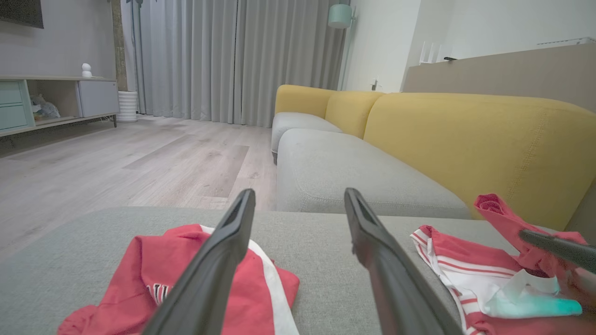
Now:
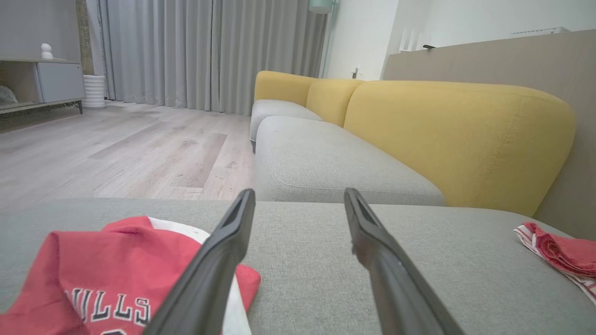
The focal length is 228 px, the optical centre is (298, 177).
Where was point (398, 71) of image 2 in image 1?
[418, 83]
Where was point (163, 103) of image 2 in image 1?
[189, 117]
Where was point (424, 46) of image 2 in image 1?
[445, 58]
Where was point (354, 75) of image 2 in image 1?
[373, 87]
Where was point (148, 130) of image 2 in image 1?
[176, 142]
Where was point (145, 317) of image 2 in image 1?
hidden
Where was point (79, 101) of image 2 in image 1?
[114, 115]
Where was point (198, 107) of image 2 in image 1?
[221, 120]
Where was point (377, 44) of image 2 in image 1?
[397, 57]
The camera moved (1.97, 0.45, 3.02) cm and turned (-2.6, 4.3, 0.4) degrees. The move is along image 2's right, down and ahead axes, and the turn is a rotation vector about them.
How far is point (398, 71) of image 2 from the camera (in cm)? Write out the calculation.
Match in image 1: (418, 83)
Lens distortion: small
Without the rotation = (418, 83) rotated by (2.6, -4.3, -0.4) degrees = (398, 74)
Shift in y = 74 − 71 = 3 px, too small to triangulate
Depth ≈ 156.2 cm
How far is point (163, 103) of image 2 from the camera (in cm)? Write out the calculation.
Match in image 1: (189, 117)
Lens distortion: small
Without the rotation = (189, 117) rotated by (2.6, -4.3, -0.4) degrees = (165, 104)
Shift in x = 165 − 163 = 2 px, too small to triangulate
Depth ≈ 319.8 cm
